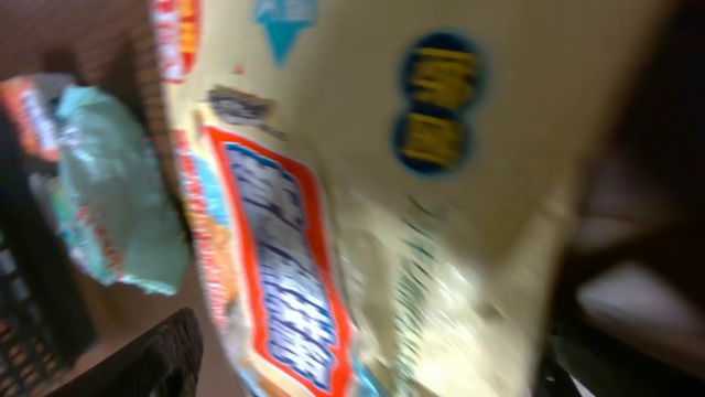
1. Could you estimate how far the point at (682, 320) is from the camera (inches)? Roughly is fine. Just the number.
3
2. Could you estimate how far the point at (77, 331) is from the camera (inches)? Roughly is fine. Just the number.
19
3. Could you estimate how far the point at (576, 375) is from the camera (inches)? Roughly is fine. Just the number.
3
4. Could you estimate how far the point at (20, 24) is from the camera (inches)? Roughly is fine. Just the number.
10
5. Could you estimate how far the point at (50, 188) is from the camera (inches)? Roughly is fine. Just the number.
10
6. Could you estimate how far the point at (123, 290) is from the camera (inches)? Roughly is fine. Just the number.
13
